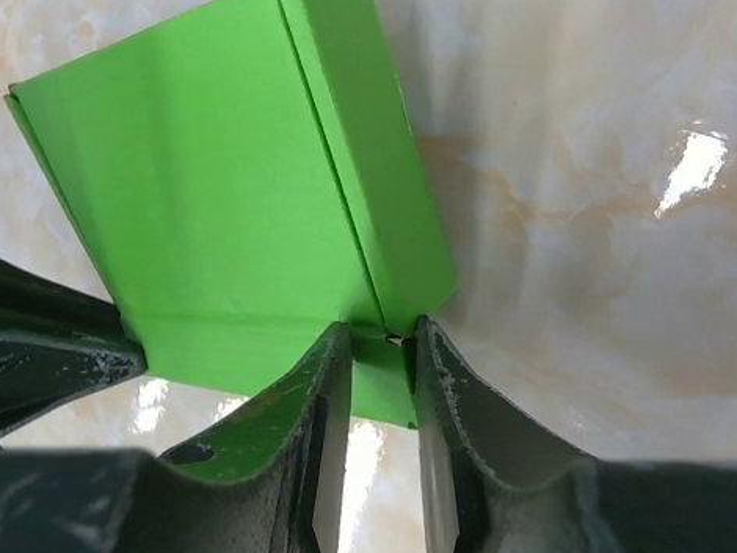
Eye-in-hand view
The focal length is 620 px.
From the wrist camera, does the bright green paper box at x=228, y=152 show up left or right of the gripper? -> Going by the photo, left.
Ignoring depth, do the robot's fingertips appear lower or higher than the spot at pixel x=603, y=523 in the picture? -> In the picture, the robot's fingertips appear higher than the spot at pixel x=603, y=523.
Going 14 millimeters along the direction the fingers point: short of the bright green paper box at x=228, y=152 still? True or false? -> true
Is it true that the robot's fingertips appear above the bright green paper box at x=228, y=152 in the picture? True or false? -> False.
